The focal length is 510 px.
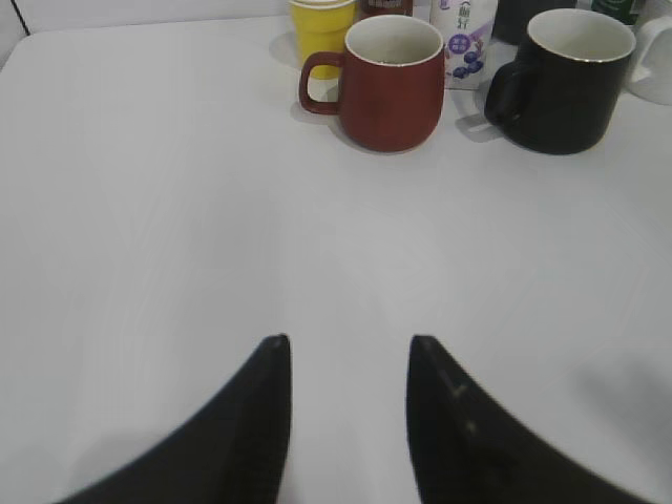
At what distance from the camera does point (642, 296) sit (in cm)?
33.5

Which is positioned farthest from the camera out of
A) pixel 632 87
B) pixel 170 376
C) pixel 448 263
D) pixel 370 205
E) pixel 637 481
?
pixel 632 87

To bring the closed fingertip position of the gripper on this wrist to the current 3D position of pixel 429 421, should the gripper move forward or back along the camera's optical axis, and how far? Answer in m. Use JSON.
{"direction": "back", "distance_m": 0.025}

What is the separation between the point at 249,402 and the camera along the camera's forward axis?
8.7cm

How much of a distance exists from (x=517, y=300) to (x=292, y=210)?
172 millimetres

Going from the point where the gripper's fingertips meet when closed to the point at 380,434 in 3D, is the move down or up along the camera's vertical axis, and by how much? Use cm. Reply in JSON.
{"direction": "down", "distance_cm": 7.5}

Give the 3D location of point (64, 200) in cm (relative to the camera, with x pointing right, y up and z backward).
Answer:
(-20.9, 2.7, -40.2)

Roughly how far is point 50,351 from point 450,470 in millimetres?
303

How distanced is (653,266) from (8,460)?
0.405 metres

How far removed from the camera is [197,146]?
0.445 meters

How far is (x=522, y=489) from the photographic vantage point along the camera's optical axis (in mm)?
63

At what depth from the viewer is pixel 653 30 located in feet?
1.411

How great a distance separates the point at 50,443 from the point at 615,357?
32.0 centimetres

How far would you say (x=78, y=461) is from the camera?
27.2cm

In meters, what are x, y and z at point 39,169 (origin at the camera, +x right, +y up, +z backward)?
(-0.243, 0.053, -0.427)

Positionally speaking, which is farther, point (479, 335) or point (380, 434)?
point (479, 335)

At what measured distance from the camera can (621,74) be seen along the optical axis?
0.388 m

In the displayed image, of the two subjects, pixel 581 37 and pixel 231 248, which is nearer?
pixel 231 248

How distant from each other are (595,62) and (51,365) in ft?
1.350

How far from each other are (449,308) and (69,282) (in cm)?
25.2

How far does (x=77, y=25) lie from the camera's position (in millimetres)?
583

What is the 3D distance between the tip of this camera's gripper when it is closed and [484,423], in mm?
45

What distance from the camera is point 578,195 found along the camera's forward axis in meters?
0.397

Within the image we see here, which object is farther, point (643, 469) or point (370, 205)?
point (370, 205)

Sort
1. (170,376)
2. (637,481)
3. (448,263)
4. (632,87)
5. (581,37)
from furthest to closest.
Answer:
(632,87) → (581,37) → (448,263) → (170,376) → (637,481)

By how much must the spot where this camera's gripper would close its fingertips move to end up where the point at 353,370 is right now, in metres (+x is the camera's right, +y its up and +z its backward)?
(0.008, -0.048, -0.182)

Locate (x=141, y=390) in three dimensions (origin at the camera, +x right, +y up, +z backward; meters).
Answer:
(-0.111, -0.089, -0.297)
